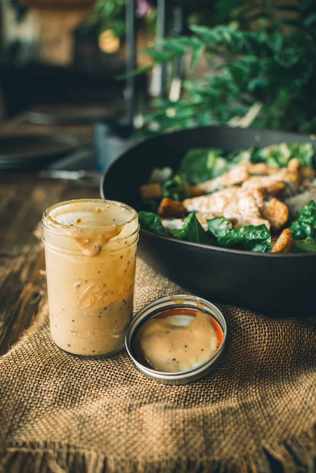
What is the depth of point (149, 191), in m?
0.672
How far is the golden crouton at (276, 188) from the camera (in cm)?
63.3
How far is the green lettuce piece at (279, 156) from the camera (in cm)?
73.8
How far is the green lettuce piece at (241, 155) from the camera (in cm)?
76.7
